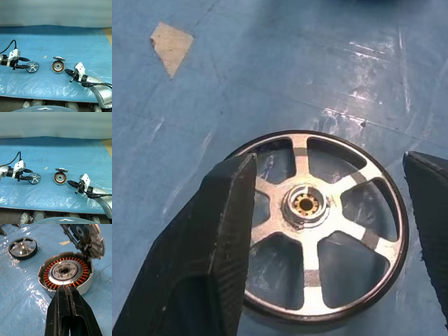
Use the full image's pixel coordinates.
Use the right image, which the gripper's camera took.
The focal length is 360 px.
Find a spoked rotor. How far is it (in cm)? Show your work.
Pixel: (316, 236)
Opposite edges: (311, 131), (332, 320)
Apparent span = sqrt((332 - 311)^2 + (320 - 131)^2) = 190 px
Physical span ≈ 7.9 cm
Depth = focal length * physical span / apparent span = 360 * 7.9 / 190 = 15.0 cm
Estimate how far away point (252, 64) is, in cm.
20.0
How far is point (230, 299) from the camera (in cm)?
7.2
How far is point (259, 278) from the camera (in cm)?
15.1
